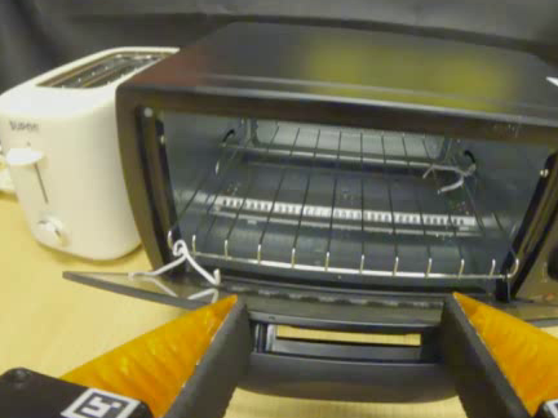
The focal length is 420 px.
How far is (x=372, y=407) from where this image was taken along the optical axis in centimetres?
24.3

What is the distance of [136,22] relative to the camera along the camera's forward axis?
0.581m

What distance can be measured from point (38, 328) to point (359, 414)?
0.812ft

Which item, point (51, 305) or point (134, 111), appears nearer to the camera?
point (134, 111)

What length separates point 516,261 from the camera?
0.247 metres

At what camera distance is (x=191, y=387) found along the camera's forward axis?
101 mm

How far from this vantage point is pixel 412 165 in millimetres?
416

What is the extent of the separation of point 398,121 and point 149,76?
5.66 inches

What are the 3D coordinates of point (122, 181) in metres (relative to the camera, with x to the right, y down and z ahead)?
(-0.123, -0.021, 0.315)

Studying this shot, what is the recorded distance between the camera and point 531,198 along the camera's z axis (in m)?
0.228

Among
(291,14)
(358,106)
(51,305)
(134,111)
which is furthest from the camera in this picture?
(291,14)

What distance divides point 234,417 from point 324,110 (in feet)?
0.715

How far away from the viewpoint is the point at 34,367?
0.829 feet

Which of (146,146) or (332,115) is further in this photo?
(146,146)

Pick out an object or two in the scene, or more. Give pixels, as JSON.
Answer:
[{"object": "door handle", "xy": [341, 364]}]

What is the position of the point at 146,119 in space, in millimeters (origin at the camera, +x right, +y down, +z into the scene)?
(-78, -57, 233)

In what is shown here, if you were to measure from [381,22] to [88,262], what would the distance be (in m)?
0.509

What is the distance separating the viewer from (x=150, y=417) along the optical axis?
0.084 meters
